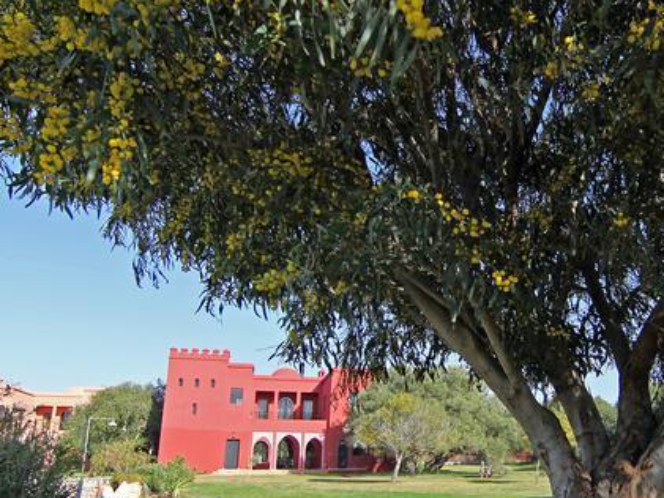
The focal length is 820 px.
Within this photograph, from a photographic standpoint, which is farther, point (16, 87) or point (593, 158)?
point (593, 158)

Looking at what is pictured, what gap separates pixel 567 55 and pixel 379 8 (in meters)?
1.63

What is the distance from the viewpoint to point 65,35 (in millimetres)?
3502

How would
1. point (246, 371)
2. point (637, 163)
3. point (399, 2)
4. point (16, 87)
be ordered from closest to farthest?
point (399, 2) < point (16, 87) < point (637, 163) < point (246, 371)

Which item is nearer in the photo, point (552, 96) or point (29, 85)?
point (29, 85)

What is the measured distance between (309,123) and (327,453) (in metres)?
58.1

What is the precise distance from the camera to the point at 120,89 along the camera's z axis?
11.8 feet

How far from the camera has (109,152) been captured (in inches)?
139

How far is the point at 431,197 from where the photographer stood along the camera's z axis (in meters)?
4.20

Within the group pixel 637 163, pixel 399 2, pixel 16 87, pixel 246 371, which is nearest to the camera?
pixel 399 2

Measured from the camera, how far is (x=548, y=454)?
491cm

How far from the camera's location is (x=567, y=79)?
479 cm

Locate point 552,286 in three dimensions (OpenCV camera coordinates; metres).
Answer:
(1.40, 0.23, 5.00)

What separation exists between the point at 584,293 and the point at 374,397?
44778mm

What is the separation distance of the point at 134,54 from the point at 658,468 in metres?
3.42

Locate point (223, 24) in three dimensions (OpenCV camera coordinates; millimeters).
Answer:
(-484, -1058, 4070)

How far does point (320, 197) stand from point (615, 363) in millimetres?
2377

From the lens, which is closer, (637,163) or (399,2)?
(399,2)

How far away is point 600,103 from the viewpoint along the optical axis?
460 cm

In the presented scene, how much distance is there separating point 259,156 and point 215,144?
24cm

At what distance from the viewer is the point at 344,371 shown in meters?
6.41

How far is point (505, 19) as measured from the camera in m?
4.68

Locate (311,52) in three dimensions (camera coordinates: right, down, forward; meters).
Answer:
(-0.07, -0.87, 3.78)
